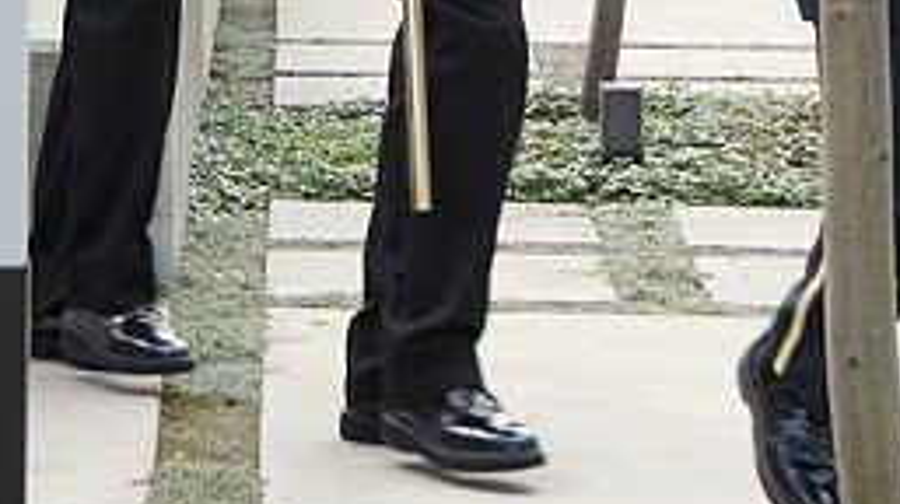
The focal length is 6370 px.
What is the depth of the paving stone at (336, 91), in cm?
1474.9
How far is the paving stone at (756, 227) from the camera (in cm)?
1257.2
